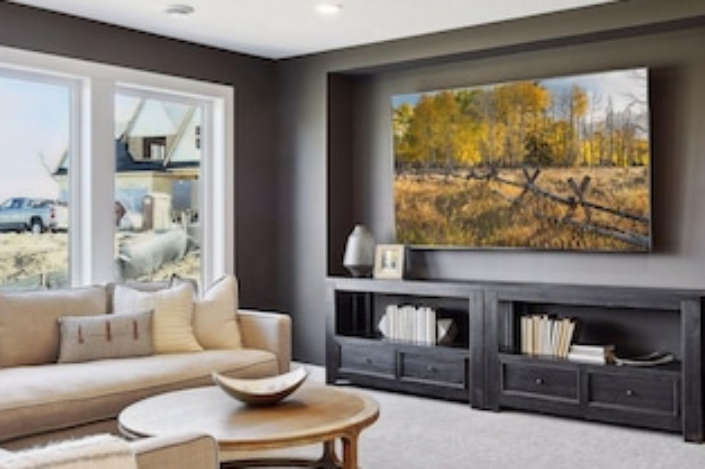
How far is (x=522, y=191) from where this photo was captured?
5486mm

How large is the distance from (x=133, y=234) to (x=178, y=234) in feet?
1.21

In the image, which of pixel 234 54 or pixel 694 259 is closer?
pixel 694 259

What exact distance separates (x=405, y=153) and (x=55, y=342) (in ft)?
8.77

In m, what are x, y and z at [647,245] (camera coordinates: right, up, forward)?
(1.76, -0.07, 4.94)

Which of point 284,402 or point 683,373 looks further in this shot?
point 683,373

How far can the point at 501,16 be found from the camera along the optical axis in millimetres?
5176

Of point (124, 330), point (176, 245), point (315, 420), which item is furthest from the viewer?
point (176, 245)

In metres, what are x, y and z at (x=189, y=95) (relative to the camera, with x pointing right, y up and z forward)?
(-1.14, 0.99, 6.11)

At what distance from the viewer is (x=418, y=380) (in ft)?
18.1

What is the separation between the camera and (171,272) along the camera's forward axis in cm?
610

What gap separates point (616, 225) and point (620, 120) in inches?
25.1

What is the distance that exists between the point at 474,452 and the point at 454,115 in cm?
248

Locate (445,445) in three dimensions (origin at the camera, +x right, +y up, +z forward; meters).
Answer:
(0.48, -1.09, 4.35)

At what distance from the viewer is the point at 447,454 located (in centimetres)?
419

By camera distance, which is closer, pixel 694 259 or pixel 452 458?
pixel 452 458

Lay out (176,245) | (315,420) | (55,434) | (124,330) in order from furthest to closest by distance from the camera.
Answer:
1. (176,245)
2. (124,330)
3. (55,434)
4. (315,420)

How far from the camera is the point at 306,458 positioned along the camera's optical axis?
13.2 feet

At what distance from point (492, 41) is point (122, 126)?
2519 millimetres

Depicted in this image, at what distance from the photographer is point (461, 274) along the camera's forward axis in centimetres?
595

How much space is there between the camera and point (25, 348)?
459cm

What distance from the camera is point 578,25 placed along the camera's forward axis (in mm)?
4964

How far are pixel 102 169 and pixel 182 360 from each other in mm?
1623
